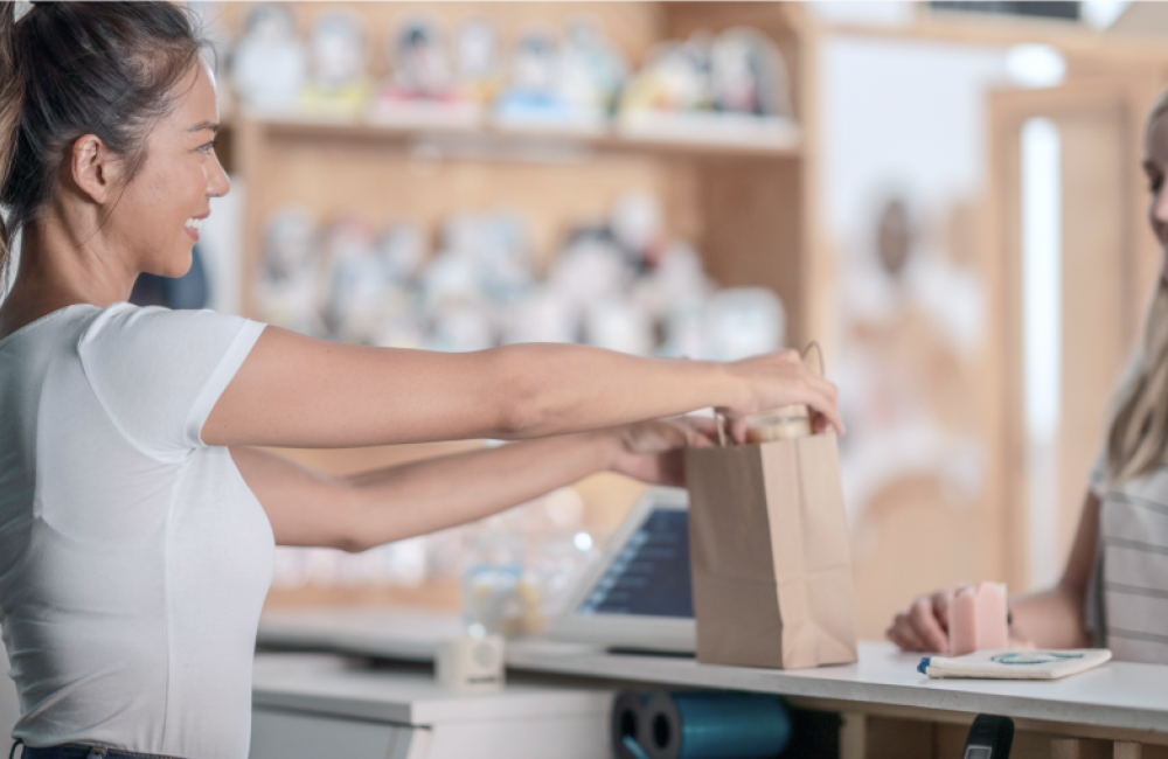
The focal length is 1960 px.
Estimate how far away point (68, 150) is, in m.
1.91
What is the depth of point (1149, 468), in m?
2.38
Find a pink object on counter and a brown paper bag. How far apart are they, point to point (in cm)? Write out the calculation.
Pink object on counter: pixel (978, 619), depth ≈ 210.7 cm
Brown paper bag: pixel (770, 554), depth ≈ 201.4 cm
Difference in the image plane ≈ 24.5 cm
Depth difference = 210.7 - 201.4 = 9.3 cm
Distance = √(difference in the image plane² + depth difference²) = √(24.5² + 9.3²) = 26.2 cm
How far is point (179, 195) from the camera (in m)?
1.95
